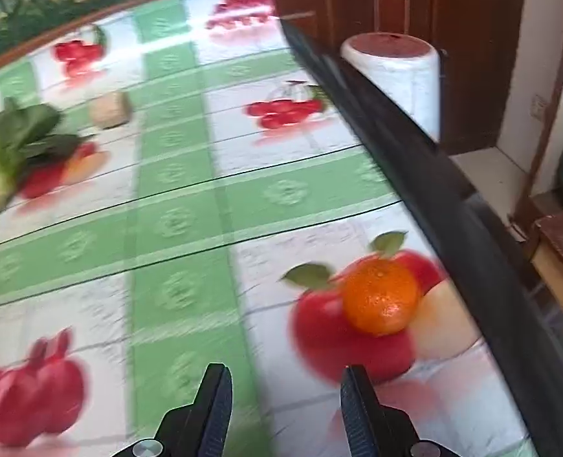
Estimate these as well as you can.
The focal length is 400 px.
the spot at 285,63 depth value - 14.8 inches
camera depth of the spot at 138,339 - 6.9 inches
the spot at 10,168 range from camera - 10.9 inches
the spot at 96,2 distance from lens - 36.9 inches
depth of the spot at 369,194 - 8.9 inches
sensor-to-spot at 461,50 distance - 44.3 inches
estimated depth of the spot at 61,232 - 9.4 inches
